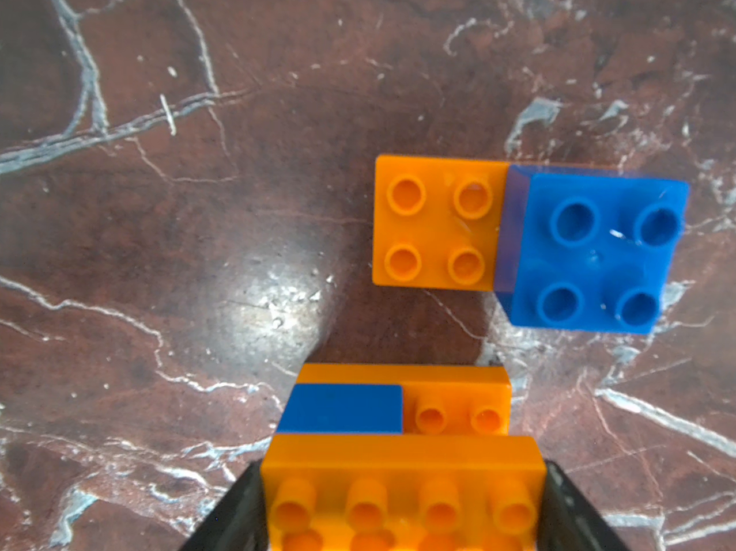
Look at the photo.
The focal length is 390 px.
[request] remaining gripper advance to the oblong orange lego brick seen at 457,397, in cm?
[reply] Around 2.1 centimetres.
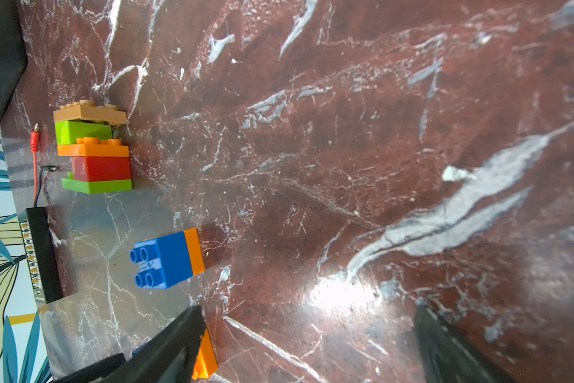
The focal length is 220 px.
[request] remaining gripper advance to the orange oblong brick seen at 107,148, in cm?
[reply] Around 12.4 centimetres.
